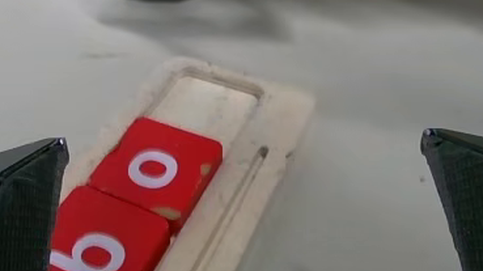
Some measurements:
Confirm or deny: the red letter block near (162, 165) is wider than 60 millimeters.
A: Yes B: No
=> B
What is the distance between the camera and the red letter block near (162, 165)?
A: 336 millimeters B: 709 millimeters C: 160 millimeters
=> C
